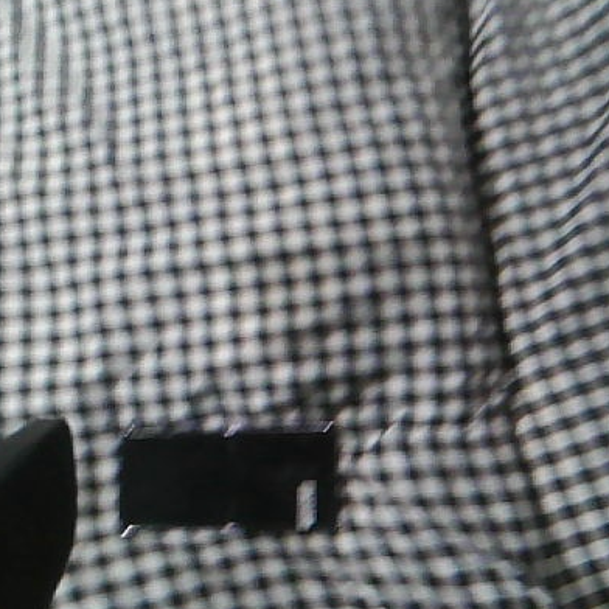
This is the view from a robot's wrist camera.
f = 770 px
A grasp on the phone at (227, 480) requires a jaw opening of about 6.5 centimetres.
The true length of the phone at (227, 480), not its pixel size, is 16.4 centimetres.
